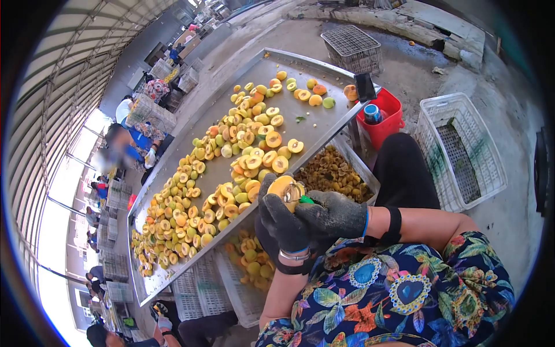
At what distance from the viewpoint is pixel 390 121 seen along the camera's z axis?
765 mm

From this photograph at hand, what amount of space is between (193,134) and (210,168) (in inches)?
18.29

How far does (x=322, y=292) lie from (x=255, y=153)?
2.133ft

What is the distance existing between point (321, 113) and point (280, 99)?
301 millimetres

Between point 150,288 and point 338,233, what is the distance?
152.3 centimetres

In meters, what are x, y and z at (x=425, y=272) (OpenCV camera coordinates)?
(0.190, 0.130, 0.141)

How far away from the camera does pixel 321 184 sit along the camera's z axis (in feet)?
3.209

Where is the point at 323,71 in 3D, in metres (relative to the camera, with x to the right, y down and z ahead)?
(0.260, -0.582, 0.899)

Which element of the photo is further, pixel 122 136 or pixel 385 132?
pixel 122 136

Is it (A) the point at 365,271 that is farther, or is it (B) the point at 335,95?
(B) the point at 335,95

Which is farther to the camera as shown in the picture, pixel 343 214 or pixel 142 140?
pixel 142 140

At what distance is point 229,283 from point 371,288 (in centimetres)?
79.0

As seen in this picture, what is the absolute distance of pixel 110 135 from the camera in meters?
1.380

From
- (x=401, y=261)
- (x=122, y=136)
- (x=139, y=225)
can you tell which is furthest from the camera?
(x=122, y=136)

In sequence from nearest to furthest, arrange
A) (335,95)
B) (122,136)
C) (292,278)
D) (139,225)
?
(292,278)
(335,95)
(139,225)
(122,136)

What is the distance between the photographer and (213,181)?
93.6 centimetres

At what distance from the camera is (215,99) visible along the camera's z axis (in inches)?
51.44

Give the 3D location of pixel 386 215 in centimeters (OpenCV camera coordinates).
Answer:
(18.4, 7.4, 25.9)

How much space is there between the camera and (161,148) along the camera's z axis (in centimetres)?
139.8

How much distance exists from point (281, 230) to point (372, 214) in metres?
0.160

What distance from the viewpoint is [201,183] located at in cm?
98.1

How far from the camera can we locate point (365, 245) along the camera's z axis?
0.308 metres

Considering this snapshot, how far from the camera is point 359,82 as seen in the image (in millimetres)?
672
